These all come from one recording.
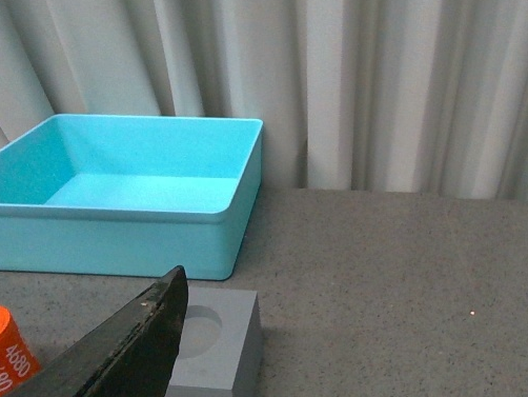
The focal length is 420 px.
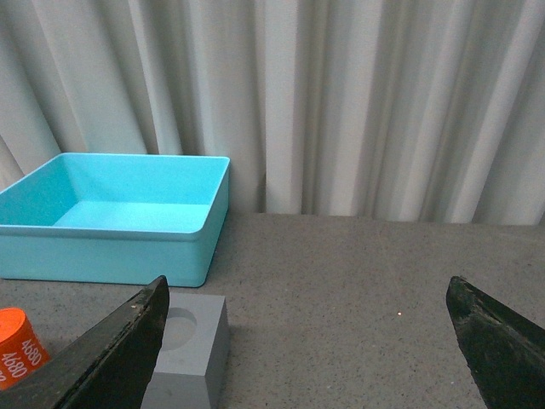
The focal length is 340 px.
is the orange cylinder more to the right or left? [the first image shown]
left
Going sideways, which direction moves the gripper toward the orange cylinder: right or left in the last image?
left
